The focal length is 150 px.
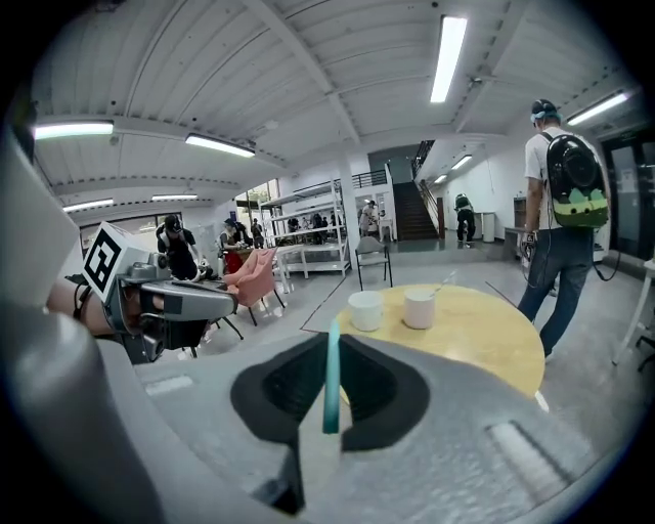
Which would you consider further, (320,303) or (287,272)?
(287,272)

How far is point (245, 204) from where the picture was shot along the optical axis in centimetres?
712.1

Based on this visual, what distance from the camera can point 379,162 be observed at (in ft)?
24.39

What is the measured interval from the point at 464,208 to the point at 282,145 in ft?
14.92

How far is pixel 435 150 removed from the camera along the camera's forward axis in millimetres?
3527

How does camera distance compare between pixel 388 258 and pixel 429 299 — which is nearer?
pixel 429 299

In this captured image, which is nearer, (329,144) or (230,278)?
(230,278)

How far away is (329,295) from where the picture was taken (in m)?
2.42

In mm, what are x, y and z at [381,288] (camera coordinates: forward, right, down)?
(2372, 796, 473)

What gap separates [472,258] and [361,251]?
253.8cm

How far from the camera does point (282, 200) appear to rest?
11.654 feet

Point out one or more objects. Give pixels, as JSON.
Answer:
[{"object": "straw", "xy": [333, 374]}]

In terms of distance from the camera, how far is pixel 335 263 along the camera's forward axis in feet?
11.82

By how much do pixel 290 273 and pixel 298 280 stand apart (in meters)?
0.72

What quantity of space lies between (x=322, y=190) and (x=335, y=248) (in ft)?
4.42

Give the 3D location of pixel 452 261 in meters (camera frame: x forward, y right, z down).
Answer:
(2.850, 2.637, 0.067)

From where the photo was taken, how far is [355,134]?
2.46 meters

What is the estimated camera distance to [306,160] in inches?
135.52
